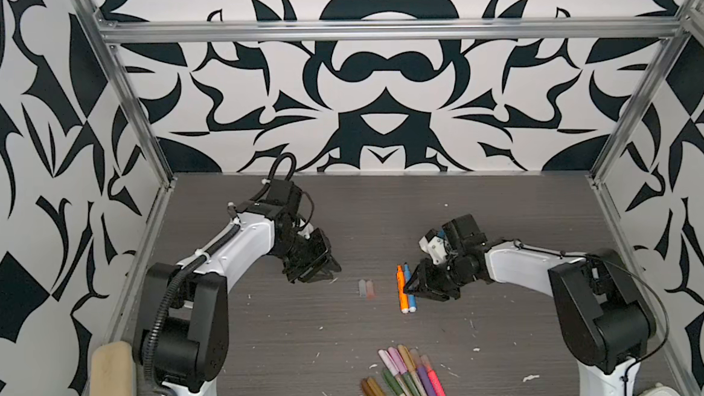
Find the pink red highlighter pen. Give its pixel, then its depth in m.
(437, 389), 0.864 m
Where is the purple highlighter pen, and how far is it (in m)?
(422, 367), 0.889 m
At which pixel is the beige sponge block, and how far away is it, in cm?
(112, 368), 86.0 cm
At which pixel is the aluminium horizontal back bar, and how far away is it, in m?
(101, 26), 0.928 m
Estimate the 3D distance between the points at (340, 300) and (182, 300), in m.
0.468
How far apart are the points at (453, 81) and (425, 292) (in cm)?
50.2
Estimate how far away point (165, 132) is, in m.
1.167
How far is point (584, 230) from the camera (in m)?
1.130
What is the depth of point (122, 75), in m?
1.024
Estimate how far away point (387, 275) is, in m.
1.028
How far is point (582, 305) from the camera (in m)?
0.552
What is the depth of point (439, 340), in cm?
93.7
